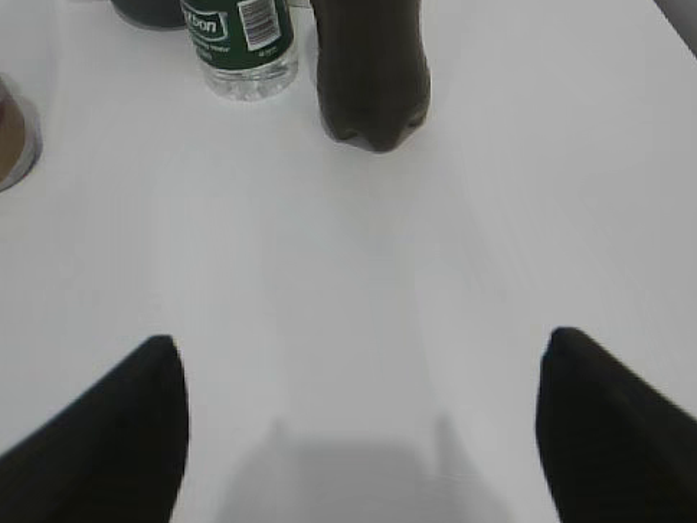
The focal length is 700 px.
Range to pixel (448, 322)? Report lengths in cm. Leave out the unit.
29.8
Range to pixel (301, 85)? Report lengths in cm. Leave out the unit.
39.2
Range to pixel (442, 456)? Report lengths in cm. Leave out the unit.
26.7
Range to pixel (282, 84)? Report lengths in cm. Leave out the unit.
38.9
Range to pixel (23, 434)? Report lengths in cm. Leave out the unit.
28.9
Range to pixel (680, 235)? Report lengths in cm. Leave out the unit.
31.1
